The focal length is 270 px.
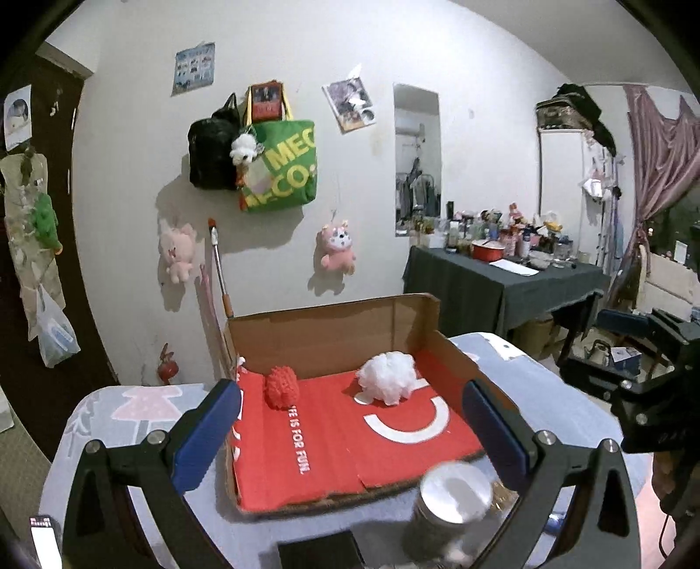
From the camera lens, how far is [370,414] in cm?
38.4

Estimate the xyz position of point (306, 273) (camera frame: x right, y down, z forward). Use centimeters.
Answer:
(-21.6, -14.8, 131.0)

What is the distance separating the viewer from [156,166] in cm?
87.2

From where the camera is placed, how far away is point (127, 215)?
89.8 cm

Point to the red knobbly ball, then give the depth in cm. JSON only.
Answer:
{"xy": [282, 388], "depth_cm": 37.4}

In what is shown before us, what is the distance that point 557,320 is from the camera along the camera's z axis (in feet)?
4.762

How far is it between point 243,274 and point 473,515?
126.5cm

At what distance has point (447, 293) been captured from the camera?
116.3 cm

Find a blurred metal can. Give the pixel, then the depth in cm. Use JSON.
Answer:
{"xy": [451, 504], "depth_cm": 14.2}

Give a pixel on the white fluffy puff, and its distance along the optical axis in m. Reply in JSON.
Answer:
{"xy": [387, 379], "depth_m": 0.393}

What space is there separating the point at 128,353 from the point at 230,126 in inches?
51.03

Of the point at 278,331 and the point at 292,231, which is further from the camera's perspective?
the point at 292,231

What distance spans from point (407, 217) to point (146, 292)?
1.421 m

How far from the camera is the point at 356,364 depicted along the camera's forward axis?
0.488 metres

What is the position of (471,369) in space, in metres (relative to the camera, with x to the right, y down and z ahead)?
(0.187, 0.101, 0.377)

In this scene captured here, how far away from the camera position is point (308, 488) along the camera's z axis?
0.865ft

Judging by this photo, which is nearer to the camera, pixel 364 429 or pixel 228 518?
pixel 228 518

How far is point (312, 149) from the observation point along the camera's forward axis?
942 millimetres

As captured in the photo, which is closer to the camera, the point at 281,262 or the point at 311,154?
the point at 311,154

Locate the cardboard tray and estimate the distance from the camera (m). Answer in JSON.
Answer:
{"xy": [420, 324], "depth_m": 0.495}

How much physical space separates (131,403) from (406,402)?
509 millimetres
